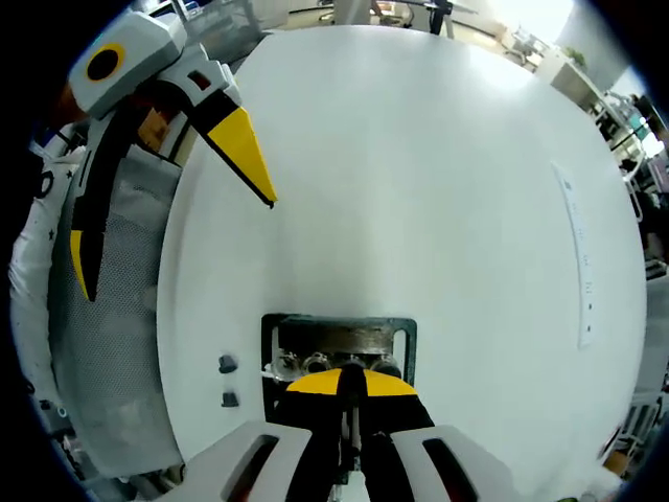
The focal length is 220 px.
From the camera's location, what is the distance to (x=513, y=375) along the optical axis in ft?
0.56

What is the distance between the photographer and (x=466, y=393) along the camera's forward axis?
171 mm

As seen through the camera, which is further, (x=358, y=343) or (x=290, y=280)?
(x=290, y=280)

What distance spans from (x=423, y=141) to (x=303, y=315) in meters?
0.23

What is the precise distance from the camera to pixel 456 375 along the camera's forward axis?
0.18 m

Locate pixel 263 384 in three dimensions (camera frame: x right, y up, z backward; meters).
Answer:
(-0.073, -0.110, -0.174)

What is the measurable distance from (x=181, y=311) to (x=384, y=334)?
0.710 ft

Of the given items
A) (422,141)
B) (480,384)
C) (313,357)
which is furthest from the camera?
(422,141)

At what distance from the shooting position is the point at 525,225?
0.20m

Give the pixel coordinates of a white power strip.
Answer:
(580, 263)

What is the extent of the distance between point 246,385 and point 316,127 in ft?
0.97

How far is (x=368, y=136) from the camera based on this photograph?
224 mm

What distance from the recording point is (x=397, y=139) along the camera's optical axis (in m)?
0.22

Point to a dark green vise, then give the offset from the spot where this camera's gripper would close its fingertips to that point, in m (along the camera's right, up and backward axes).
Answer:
[341,333], offset (-0.006, 0.017, -0.017)

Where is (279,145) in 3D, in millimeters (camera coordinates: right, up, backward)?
(-75, 140, -227)

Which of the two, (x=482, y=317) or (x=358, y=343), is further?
(x=482, y=317)

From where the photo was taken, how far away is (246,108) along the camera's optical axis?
0.808 ft

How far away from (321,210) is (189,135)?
192.8cm

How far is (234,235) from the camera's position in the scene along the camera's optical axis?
209 mm
